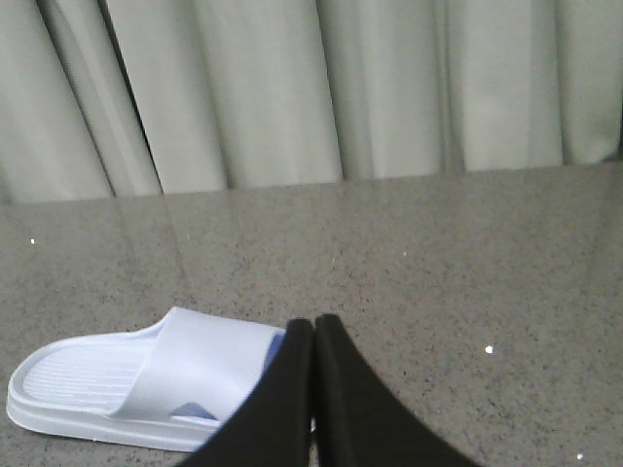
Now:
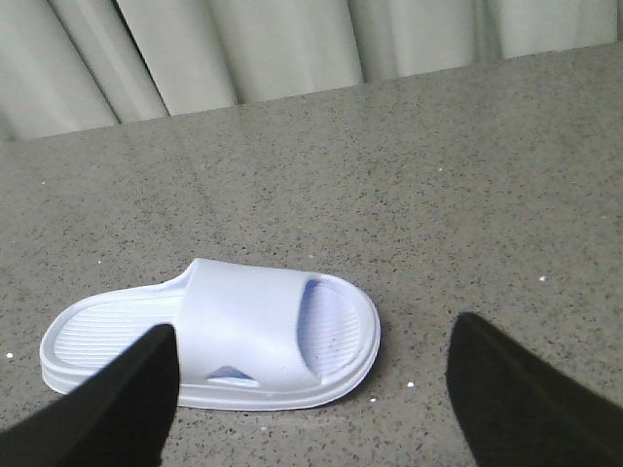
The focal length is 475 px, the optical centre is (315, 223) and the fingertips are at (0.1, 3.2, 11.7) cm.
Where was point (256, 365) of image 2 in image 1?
[221, 403]
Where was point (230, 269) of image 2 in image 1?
[204, 319]
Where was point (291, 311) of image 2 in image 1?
[257, 358]
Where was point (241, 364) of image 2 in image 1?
[207, 401]
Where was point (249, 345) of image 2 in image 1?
[216, 384]
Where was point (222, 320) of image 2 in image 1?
[192, 360]
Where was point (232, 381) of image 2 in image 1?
[195, 420]
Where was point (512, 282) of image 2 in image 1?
[462, 351]
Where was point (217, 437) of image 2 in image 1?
out of view
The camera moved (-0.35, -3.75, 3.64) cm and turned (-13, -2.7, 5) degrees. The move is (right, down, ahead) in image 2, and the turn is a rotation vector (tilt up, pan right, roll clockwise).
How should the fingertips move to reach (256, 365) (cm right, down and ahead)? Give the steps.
Same point in image 1: (221, 403)
Lens distortion: small
With the camera's turn undone = (221, 403) rotated by (13, 2.7, -5) degrees = (259, 293)
Shift in y = 293 - 365 = -72 px
Pixels from centre = 293 - 223 = 70 px
Depth = (focal length × move down - pixels from centre × move ahead) / shift = (475 × (-3.75) - 70 × 3.64) / (-72) = (-1781.25 - 254.8) / (-72) = -2036.05 / (-72) = 28.3 cm
Right of the camera = (x - centre x) × depth / focal length = (256 - 315) × 28.3 / 475 = -3.5 cm
Down from the camera = (y - centre y) × depth / focal length = (365 - 223) × 28.3 / 475 = 8.5 cm
Offset = (right, down, depth) - fingertips = (-3.5, 8.5, 28.3) - (0.1, 3.2, 11.7) = (-3.6, 5.3, 16.6) cm
Between the fingers? no
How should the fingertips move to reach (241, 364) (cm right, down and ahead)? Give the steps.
Same point in image 1: (207, 401)
Lens distortion: small
With the camera's turn undone = (207, 401) rotated by (13, 2.7, -5) degrees = (246, 292)
Shift in y = 292 - 364 = -72 px
Pixels from centre = 292 - 223 = 69 px
Depth = (focal length × move down - pixels from centre × move ahead) / shift = (475 × (-3.75) - 69 × 3.64) / (-72) = (-1781.25 - 251.16) / (-72) = -2032.41 / (-72) = 28.2 cm
Right of the camera = (x - centre x) × depth / focal length = (241 - 315) × 28.2 / 475 = -4.4 cm
Down from the camera = (y - centre y) × depth / focal length = (364 - 223) × 28.2 / 475 = 8.4 cm
Offset = (right, down, depth) - fingertips = (-4.4, 8.4, 28.2) - (0.1, 3.2, 11.7) = (-4.5, 5.2, 16.5) cm
Between the fingers? no
